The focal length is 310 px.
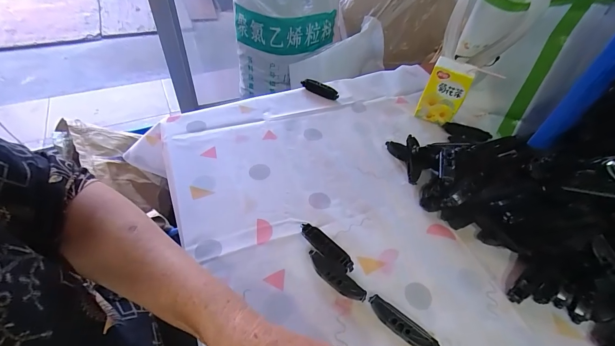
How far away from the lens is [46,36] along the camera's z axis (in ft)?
5.523

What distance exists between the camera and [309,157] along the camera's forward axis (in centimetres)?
49.4

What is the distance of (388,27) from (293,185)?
30.65 inches

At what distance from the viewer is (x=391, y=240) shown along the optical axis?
409 millimetres

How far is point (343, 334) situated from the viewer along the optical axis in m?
0.330

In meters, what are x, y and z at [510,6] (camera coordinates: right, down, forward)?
(0.283, -0.233, 0.429)

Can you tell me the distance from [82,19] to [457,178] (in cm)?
223.0

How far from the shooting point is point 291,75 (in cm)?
104.0

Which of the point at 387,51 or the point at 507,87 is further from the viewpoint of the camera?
the point at 387,51

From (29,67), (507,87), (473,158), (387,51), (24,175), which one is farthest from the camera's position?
(29,67)

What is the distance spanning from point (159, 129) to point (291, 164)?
24.0 centimetres

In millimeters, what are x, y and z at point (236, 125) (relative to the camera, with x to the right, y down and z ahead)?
(-121, -80, 526)

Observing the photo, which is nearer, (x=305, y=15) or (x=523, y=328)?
(x=523, y=328)

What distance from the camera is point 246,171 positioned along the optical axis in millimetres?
460

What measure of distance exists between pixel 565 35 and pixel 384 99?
27.7 centimetres

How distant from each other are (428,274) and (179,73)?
127.1cm

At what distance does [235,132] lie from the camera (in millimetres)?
517

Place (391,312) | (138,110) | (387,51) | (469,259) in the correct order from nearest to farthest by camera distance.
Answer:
1. (391,312)
2. (469,259)
3. (387,51)
4. (138,110)

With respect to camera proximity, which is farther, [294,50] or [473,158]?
[294,50]

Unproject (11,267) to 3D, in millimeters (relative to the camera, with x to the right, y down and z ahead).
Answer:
(-204, 65, 212)

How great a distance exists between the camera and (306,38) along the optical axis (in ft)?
3.155

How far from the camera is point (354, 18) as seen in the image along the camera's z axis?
40.50 inches

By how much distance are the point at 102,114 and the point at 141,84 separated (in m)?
0.221
